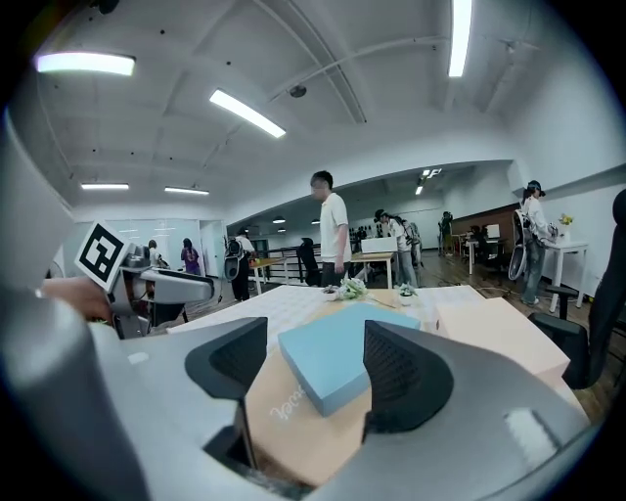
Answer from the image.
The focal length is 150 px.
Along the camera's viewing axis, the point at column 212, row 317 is 60 centimetres out.
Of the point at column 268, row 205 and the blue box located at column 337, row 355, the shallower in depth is the blue box located at column 337, row 355.
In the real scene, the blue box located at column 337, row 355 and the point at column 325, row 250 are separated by 114 centimetres, point to point.
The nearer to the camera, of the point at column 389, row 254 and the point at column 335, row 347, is the point at column 335, row 347.
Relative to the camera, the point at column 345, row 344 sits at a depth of 30 centimetres.
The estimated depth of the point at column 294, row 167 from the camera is 325 centimetres.
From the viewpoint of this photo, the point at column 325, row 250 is 139 centimetres away.
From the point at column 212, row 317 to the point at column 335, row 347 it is 64 centimetres.
